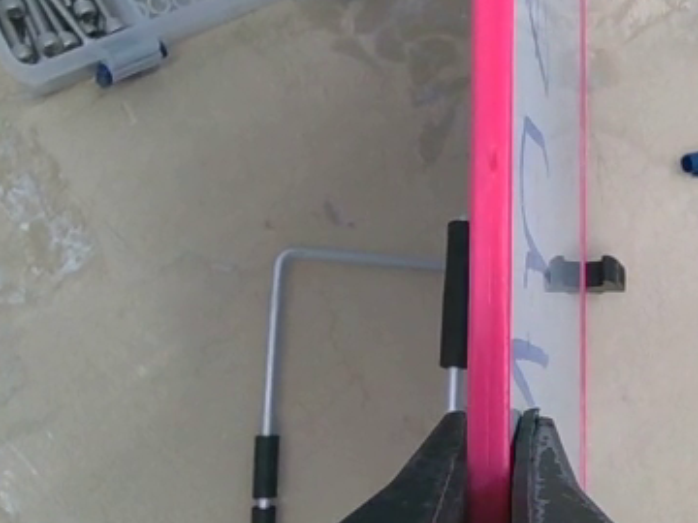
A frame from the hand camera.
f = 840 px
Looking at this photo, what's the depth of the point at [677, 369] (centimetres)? The point at [677, 369] sits about 43.0 centimetres away.
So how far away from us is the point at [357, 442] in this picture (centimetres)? The point at [357, 442] sits about 38.2 centimetres away.
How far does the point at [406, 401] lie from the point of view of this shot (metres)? 0.390 metres from the camera.
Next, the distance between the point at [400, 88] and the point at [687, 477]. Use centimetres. Around 25.6 centimetres, point to point.
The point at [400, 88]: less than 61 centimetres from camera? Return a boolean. true
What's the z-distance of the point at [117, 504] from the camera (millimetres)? Around 356 millimetres.
